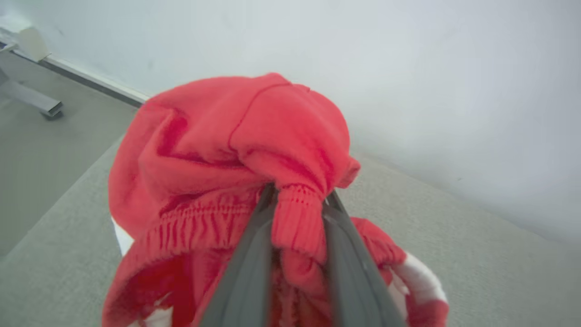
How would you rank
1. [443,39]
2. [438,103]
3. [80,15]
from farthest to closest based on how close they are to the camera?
[80,15], [438,103], [443,39]

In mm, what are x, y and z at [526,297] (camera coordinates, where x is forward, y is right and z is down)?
(267, 311, 165)

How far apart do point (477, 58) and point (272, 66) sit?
0.310 meters

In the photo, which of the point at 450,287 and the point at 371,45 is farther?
the point at 371,45

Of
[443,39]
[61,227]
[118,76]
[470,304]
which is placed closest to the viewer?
[61,227]

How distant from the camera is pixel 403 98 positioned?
1.210 ft

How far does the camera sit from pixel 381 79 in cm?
35.6

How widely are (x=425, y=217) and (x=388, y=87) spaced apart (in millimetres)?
215

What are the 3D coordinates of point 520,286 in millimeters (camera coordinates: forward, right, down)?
(276, 311, 154)

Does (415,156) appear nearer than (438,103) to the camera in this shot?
No

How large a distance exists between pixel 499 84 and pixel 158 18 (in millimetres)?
564

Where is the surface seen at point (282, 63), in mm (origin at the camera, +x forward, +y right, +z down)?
(378, -13, -188)

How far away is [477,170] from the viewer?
1.434 feet

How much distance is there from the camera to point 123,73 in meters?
0.480

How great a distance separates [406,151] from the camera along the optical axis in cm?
44.7

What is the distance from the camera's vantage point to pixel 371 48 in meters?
0.326

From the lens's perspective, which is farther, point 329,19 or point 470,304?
point 329,19

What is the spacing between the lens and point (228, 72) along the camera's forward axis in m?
0.415

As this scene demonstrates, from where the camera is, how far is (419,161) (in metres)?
0.458

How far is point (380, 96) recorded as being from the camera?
0.377 metres

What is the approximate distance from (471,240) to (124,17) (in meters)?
0.684

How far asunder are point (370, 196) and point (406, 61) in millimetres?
213

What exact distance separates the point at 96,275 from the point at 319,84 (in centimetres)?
39.3
